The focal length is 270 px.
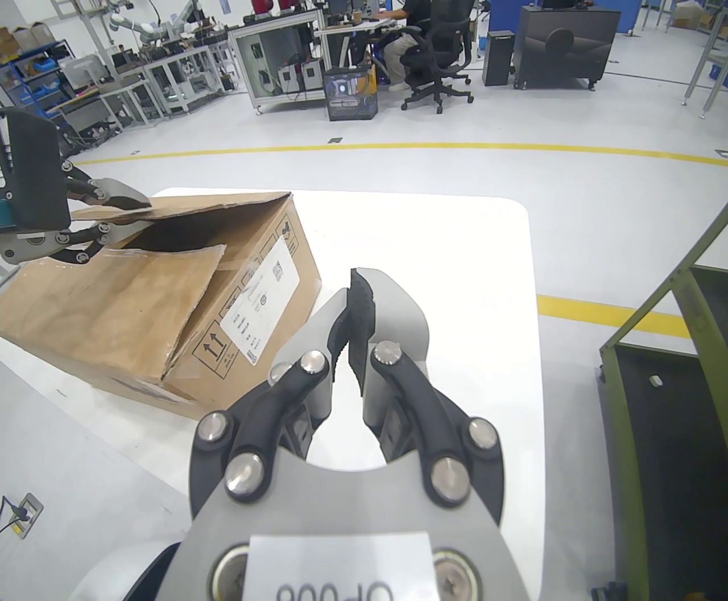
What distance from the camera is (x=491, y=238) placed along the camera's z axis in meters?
0.45

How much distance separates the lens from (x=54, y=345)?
22.6 centimetres

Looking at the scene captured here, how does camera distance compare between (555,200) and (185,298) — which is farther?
(555,200)

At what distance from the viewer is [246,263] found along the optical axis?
0.839 ft

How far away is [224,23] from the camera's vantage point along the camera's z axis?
13.449ft

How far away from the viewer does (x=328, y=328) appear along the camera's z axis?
10.3cm

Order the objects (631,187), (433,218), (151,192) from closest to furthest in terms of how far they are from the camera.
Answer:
1. (433,218)
2. (631,187)
3. (151,192)

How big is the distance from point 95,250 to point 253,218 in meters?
0.14

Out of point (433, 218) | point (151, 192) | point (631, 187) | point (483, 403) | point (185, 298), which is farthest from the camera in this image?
point (151, 192)

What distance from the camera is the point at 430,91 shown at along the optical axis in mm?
2435

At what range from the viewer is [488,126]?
2.07m

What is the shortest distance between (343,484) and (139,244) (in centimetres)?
35.2

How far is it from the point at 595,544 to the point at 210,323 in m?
1.00

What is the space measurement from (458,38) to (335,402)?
3.04m

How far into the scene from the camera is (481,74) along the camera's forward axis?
2935mm

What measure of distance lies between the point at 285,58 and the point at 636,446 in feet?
13.34

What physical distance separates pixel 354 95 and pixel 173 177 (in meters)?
1.83

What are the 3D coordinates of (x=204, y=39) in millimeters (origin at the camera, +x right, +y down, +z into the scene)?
(-2251, -3886, 3858)

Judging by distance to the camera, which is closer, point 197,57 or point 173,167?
point 173,167

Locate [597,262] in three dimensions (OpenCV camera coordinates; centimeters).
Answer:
(105.6, -13.8, 110.8)

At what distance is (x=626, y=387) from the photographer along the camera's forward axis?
0.68m

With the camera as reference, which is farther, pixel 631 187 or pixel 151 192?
pixel 151 192

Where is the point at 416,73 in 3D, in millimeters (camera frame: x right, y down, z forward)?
(596, -2071, 2446)
